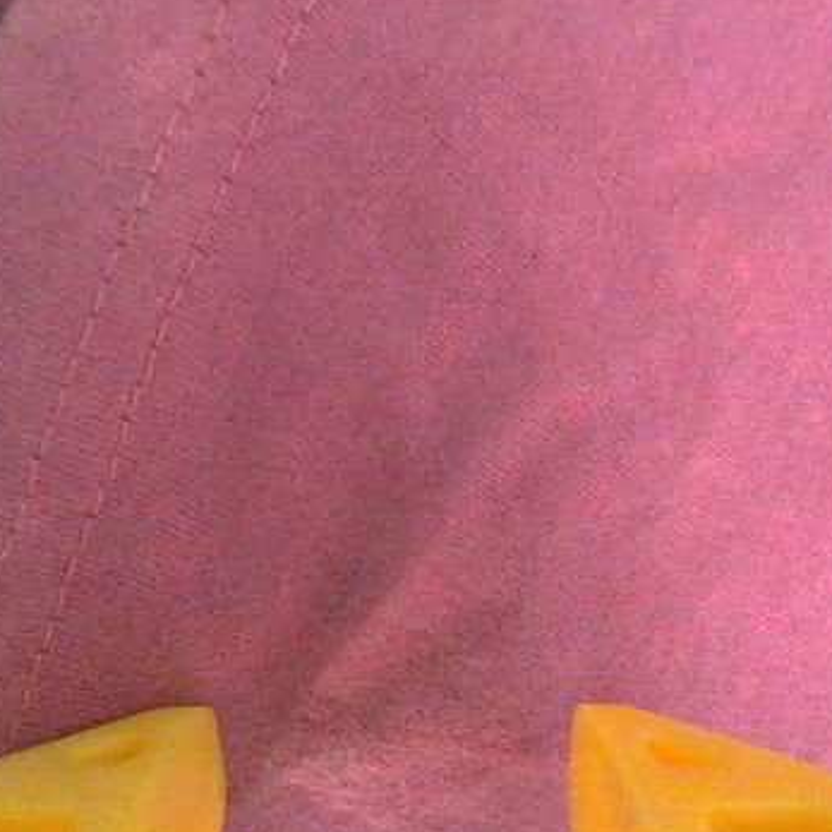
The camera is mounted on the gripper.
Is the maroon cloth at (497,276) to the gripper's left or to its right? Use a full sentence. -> To line up with the maroon cloth, the gripper must shift right.
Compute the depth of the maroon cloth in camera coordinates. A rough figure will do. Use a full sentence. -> The z-distance from the camera to the maroon cloth is 0.09 meters.
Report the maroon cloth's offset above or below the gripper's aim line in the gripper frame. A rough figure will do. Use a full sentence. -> The up/down move of the end effector in its own frame that lines it up with the maroon cloth is 0.04 meters up.
